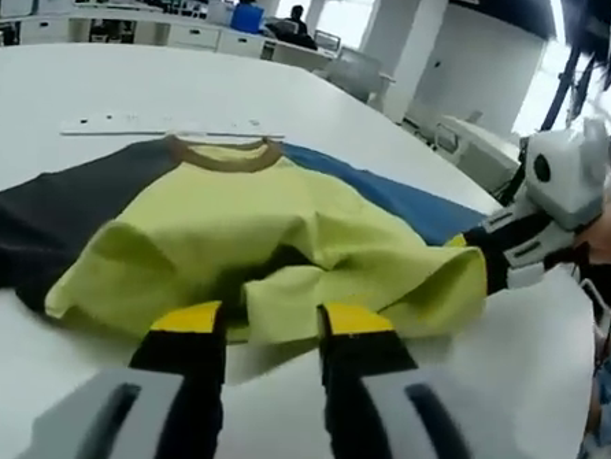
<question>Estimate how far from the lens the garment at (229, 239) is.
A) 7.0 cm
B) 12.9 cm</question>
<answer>B</answer>
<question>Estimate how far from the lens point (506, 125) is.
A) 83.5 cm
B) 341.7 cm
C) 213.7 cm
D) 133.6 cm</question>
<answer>B</answer>
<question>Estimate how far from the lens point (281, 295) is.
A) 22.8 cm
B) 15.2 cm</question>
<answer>B</answer>
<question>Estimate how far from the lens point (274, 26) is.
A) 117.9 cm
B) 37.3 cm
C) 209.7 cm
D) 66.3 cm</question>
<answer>C</answer>
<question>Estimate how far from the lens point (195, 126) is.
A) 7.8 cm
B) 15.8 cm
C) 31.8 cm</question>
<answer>C</answer>
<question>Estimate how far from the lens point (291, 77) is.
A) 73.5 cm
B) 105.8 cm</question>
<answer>A</answer>
